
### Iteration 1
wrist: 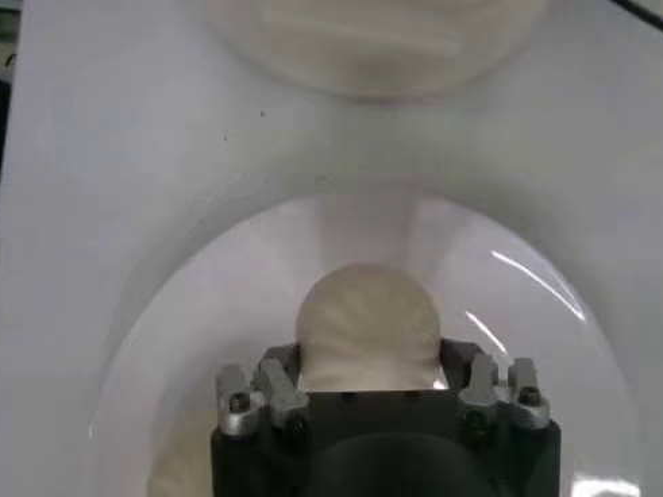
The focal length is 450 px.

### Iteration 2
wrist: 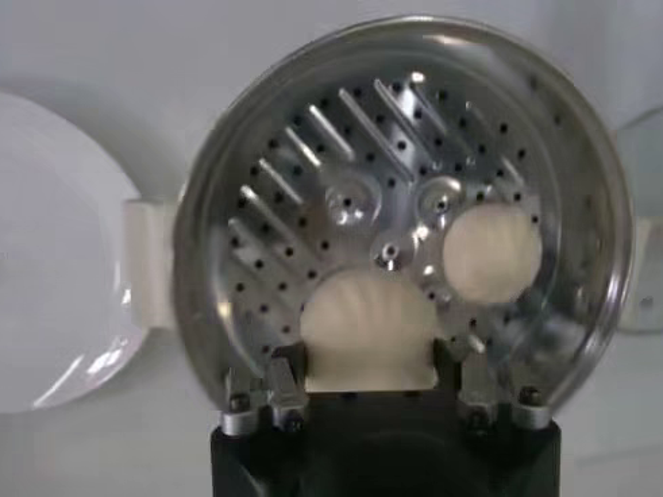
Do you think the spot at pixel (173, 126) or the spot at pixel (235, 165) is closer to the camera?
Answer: The spot at pixel (235, 165) is nearer the lens.

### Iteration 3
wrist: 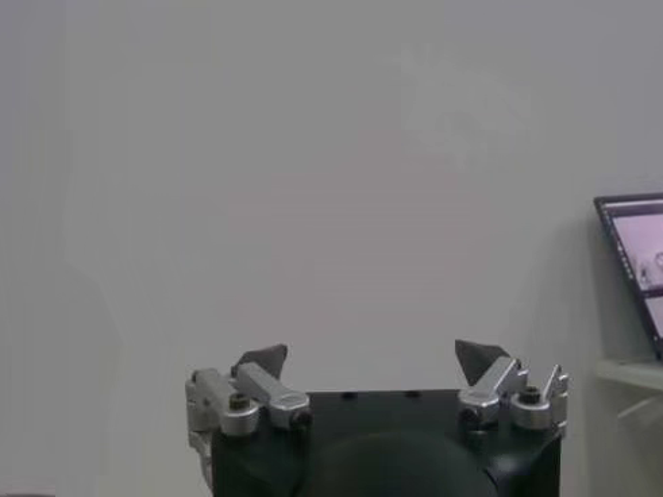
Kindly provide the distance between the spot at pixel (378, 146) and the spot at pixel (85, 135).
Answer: Estimated: 404 mm.
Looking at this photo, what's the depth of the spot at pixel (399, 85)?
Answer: Looks like 665 mm.
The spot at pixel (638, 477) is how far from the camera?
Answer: The spot at pixel (638, 477) sits about 605 mm away.
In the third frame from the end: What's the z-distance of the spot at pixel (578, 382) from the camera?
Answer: Roughly 271 mm from the viewpoint.
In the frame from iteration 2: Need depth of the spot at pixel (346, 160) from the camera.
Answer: 328 mm from the camera.
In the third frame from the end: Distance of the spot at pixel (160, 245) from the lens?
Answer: Looks like 294 mm.
